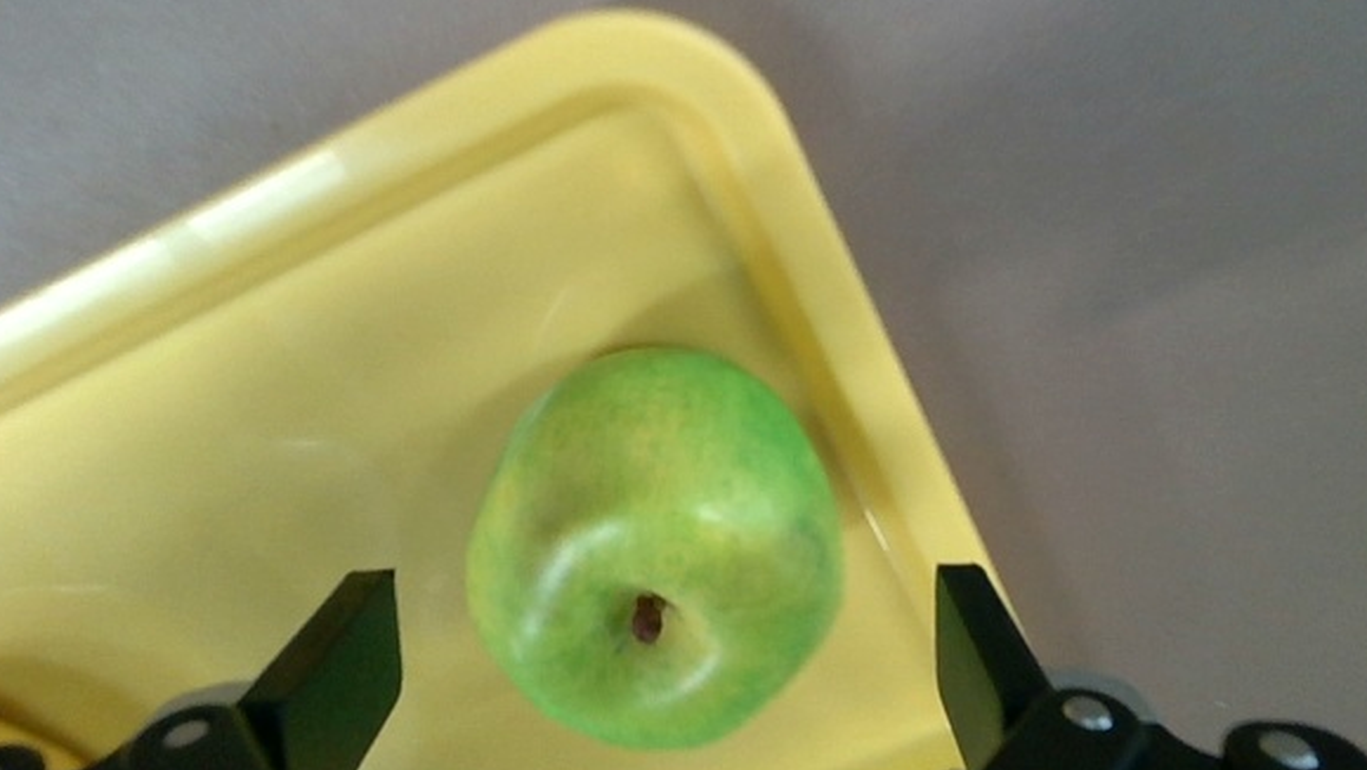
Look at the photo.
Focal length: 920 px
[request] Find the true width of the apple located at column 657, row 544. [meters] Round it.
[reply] 0.08 m
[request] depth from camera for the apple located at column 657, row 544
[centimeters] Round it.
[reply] 17 cm
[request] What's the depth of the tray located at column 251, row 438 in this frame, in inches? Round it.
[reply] 9 in
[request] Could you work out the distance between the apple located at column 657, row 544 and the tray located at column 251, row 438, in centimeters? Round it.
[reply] 12 cm
